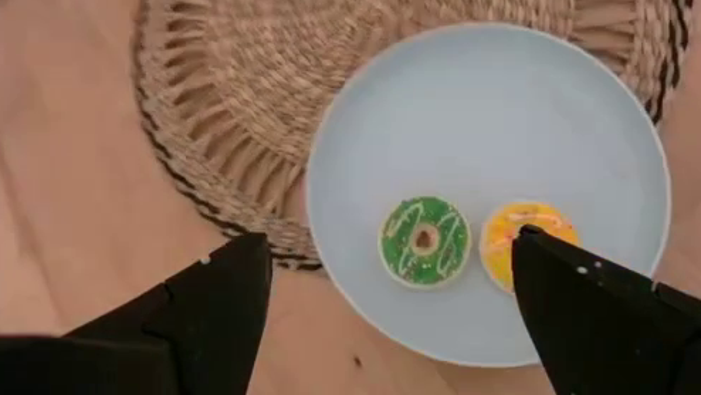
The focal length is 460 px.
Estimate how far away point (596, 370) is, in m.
0.075
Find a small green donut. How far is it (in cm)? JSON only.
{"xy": [423, 243], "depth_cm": 24.0}
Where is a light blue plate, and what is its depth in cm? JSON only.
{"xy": [487, 105], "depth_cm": 27.0}
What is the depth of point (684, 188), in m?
0.243
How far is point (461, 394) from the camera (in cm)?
23.9
